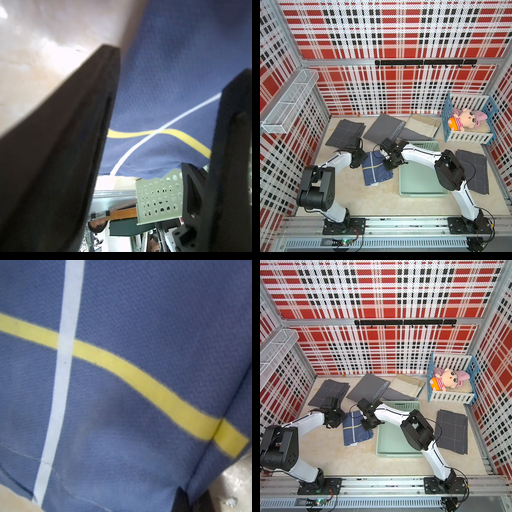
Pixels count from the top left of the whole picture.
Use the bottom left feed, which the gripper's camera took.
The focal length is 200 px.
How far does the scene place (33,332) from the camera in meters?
0.119

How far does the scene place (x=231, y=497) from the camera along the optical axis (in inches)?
3.96

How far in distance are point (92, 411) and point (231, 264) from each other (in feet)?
0.291

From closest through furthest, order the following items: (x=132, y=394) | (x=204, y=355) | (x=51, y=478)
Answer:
(x=204, y=355) → (x=132, y=394) → (x=51, y=478)

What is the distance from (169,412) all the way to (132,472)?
0.040 m

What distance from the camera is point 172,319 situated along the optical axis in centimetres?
7.9

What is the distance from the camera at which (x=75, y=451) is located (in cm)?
12.7

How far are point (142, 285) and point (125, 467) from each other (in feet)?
0.272

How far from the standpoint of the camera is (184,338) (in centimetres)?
7.9

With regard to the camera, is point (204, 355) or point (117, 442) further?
point (117, 442)

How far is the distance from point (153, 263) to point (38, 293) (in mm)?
59

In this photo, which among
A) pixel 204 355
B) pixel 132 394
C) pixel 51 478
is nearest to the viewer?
pixel 204 355

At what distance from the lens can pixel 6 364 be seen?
13.5 centimetres

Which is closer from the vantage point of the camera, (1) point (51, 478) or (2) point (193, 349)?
(2) point (193, 349)

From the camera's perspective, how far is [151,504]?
107 millimetres

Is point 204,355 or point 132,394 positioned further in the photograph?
point 132,394

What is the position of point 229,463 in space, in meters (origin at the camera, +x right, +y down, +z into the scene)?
(0.046, 0.033, 0.080)

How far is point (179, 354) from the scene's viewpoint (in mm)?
81

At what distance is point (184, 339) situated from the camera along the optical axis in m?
0.079

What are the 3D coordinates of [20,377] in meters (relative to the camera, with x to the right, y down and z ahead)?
(-0.054, -0.004, 0.132)

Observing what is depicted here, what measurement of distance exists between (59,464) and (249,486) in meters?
0.113

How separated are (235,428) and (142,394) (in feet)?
0.147

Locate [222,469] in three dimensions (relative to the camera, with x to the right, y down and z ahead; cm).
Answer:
(4.3, 3.5, 8.1)
